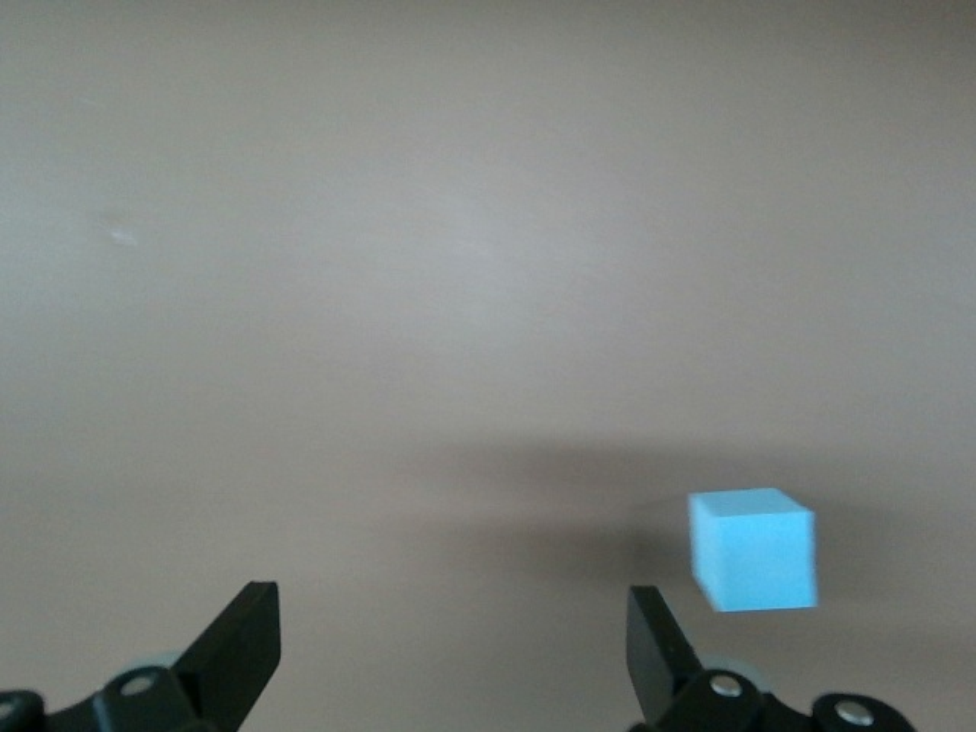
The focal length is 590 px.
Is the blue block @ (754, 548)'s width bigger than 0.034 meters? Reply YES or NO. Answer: YES
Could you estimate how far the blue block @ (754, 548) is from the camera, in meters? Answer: roughly 0.367 meters
